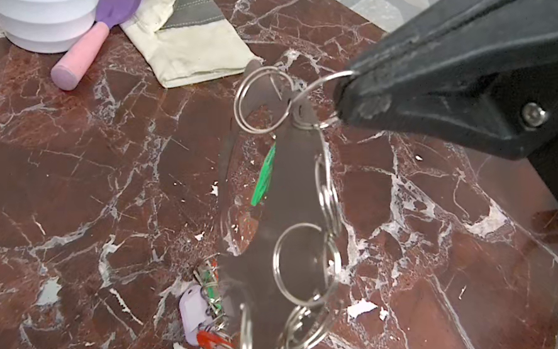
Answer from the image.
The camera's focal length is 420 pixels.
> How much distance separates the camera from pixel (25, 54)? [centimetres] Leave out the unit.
42.2
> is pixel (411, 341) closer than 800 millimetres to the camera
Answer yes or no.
yes
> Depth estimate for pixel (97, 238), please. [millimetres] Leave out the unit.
329
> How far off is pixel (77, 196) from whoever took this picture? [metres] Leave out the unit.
0.345
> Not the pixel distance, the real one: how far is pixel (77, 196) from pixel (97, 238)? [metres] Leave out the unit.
0.042
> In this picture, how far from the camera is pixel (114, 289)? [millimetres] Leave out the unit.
310
